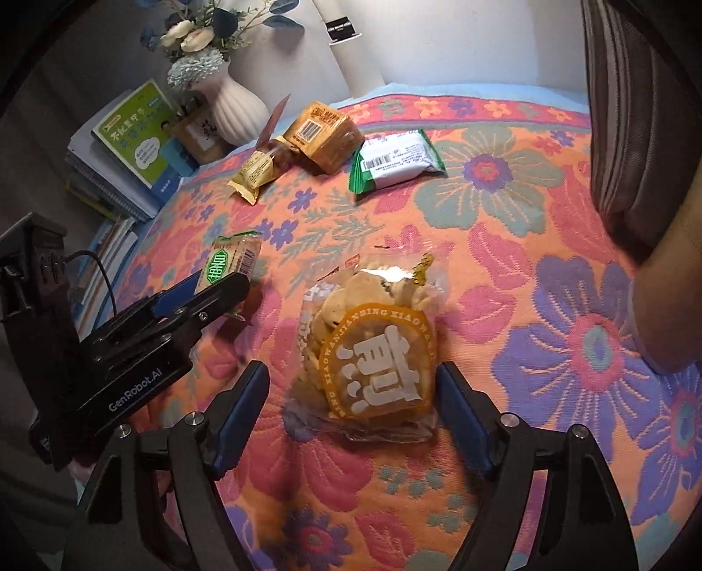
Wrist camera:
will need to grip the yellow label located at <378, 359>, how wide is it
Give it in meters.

0.047

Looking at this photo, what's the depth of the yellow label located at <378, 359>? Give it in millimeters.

99

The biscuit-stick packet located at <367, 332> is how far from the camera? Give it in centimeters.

10.2

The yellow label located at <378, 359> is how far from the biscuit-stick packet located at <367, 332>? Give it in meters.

0.012

